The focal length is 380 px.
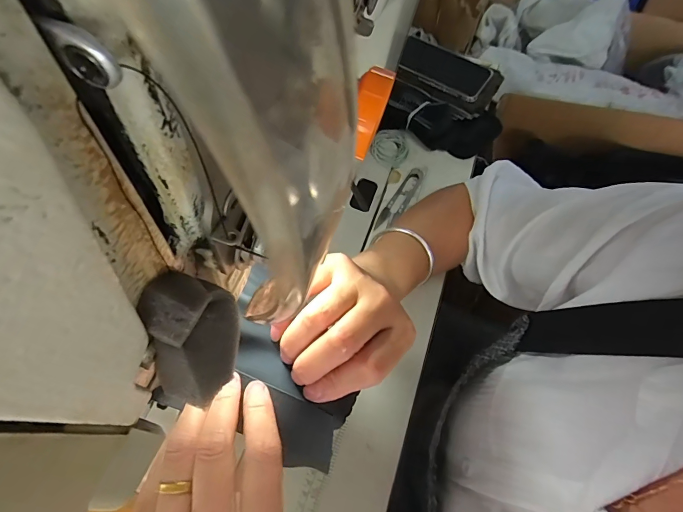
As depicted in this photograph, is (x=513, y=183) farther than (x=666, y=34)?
No

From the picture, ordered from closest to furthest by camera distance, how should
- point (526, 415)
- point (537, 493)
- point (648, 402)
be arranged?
point (648, 402), point (537, 493), point (526, 415)

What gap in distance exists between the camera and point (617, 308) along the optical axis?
0.252 meters

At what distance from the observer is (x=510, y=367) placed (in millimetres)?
312

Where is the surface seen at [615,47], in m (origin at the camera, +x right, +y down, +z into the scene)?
(0.791, -0.602, 1.090)

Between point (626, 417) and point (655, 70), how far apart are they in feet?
4.314

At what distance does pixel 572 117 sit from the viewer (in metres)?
0.874

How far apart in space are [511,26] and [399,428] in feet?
3.776

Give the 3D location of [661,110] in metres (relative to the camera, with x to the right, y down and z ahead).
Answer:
(0.774, -0.352, 0.914)

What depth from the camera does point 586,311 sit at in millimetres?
271

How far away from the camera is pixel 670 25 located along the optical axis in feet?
3.800

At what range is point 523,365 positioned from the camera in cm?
30.6

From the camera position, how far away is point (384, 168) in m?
0.551

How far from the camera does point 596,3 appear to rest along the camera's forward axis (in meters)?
1.009

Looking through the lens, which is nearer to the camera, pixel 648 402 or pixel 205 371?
pixel 205 371

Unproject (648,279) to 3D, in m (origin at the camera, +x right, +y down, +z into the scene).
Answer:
(0.194, 0.015, 0.238)

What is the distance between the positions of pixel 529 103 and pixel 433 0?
60.2 centimetres

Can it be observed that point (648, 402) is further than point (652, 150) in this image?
No

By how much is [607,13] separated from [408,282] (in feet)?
3.816

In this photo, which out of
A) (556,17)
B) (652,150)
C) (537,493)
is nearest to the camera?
(537,493)

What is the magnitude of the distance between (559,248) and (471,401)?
0.477ft

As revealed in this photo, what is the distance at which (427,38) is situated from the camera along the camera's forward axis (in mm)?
1237

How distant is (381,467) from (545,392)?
0.603 ft
